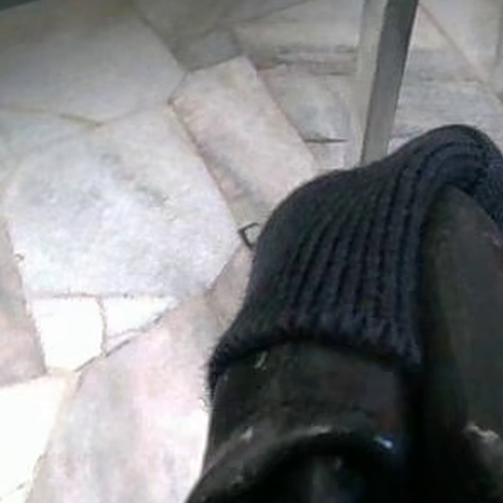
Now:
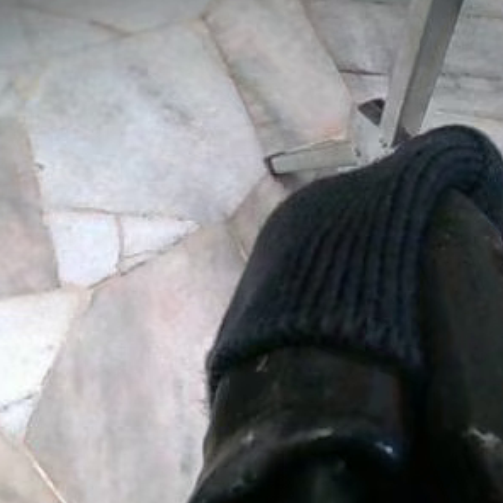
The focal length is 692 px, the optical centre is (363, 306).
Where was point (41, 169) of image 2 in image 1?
[22, 259]
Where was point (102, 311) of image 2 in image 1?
[90, 394]
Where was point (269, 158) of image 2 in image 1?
[242, 230]
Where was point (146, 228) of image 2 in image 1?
[128, 307]
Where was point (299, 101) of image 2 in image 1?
[268, 172]
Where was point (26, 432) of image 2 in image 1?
out of view
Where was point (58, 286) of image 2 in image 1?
[45, 372]
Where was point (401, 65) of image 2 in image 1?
[352, 139]
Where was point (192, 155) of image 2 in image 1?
[168, 233]
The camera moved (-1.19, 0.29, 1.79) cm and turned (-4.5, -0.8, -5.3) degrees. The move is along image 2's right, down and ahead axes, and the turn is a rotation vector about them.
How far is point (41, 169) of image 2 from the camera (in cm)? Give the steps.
In image 1: (22, 259)
Lens distortion: small
Corrected for the turn = (22, 259) rotated by (4.5, 0.8, 5.3) degrees = (39, 173)
Parallax in y = 173 - 169 = 4 px, too small to triangulate
Depth ≈ 80.4 cm
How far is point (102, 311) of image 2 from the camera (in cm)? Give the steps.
In image 1: (90, 394)
Lens distortion: small
Corrected for the turn = (90, 394) rotated by (4.5, 0.8, 5.3) degrees = (98, 314)
Parallax in x = 98 - 102 = -4 px, too small to triangulate
Depth ≈ 74.1 cm
